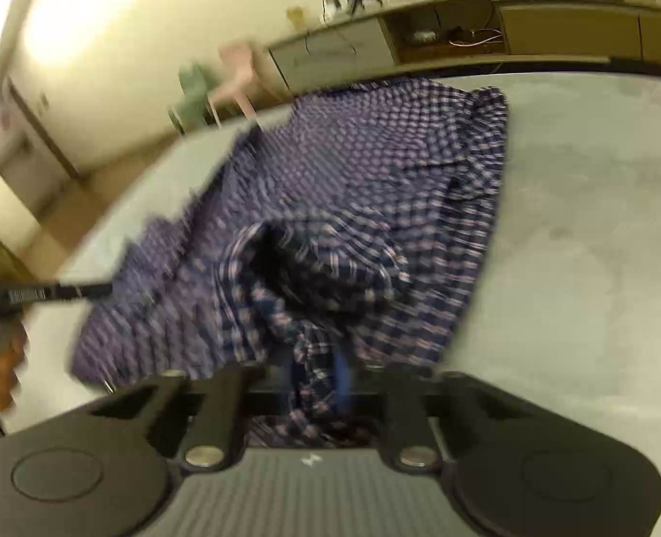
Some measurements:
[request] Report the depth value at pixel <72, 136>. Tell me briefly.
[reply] Depth: 11.1 ft.
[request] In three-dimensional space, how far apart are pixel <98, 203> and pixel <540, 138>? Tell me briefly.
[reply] Roughly 10.9 ft in a straight line.
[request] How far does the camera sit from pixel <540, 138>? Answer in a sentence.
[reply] It's about 0.8 ft away.
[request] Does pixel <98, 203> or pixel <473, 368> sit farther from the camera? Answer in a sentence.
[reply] Pixel <98, 203> sits farther back.
